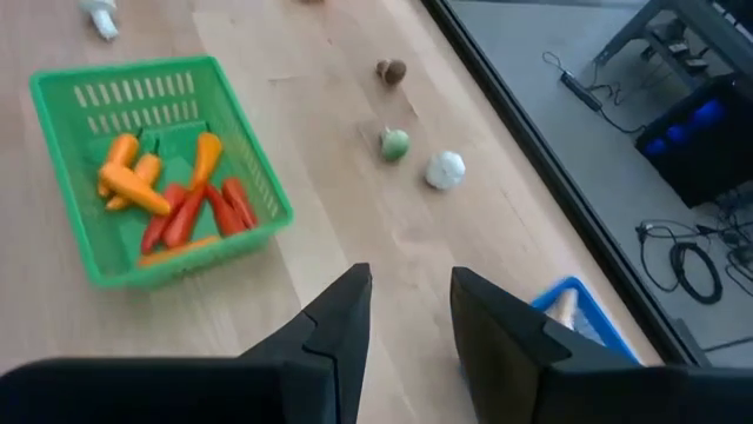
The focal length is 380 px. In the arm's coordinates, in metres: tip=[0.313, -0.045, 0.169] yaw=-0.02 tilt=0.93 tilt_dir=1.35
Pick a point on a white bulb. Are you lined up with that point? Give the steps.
White bulb: pixel (445, 171)
Going straight down, the gripper lands at: (327, 375)
Error right in the picture ≈ 0.093 m
Error up in the picture ≈ 0.176 m
Picture right, in the arm's axes = (cos(yaw), sin(yaw)) = (cos(-0.02), sin(-0.02)) = (1.000, -0.020)
Picture up, in the arm's axes = (-sin(yaw), cos(yaw)) = (0.020, 1.000)
Move = error right · picture right + error up · picture up = 0.093 · (1.000, -0.020) + 0.176 · (0.020, 1.000) = (0.097, 0.174) m
Goal = tip + move = (0.313, -0.045) + (0.097, 0.174) = (0.410, 0.129) m
Distance to move = √(0.097² + 0.174²) = 0.199 m
Lined up (within 0.02 m)? 0.199 ≥ 0.02, so no
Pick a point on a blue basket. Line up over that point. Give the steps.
Blue basket: pixel (594, 328)
Going straight down, the gripper lands at: (327, 375)
Error right in the picture ≈ 0.198 m
Error up in the picture ≈ 0.036 m
Picture right, in the arm's axes = (cos(yaw), sin(yaw)) = (cos(-0.02), sin(-0.02)) = (1.000, -0.020)
Picture up, in the arm's axes = (-sin(yaw), cos(yaw)) = (0.020, 1.000)
Move = error right · picture right + error up · picture up = 0.198 · (1.000, -0.020) + 0.036 · (0.020, 1.000) = (0.199, 0.032) m
Goal = tip + move = (0.313, -0.045) + (0.199, 0.032) = (0.512, -0.013) m
Distance to move = √(0.199² + 0.032²) = 0.202 m
Lined up already (within 0.02 m)? 0.202 ≥ 0.02, so no
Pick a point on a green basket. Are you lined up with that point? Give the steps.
Green basket: pixel (166, 98)
Going straight down, the gripper lands at: (327, 375)
Error right in the picture ≈ -0.142 m
Error up in the picture ≈ 0.182 m
Picture right, in the arm's axes = (cos(yaw), sin(yaw)) = (cos(-0.02), sin(-0.02)) = (1.000, -0.020)
Picture up, in the arm's axes = (-sin(yaw), cos(yaw)) = (0.020, 1.000)
Move = error right · picture right + error up · picture up = -0.142 · (1.000, -0.020) + 0.182 · (0.020, 1.000) = (-0.138, 0.185) m
Goal = tip + move = (0.313, -0.045) + (-0.138, 0.185) = (0.175, 0.140) m
Distance to move = √((-0.138)² + 0.185²) = 0.231 m
Lined up (within 0.02 m)? 0.231 ≥ 0.02, so no
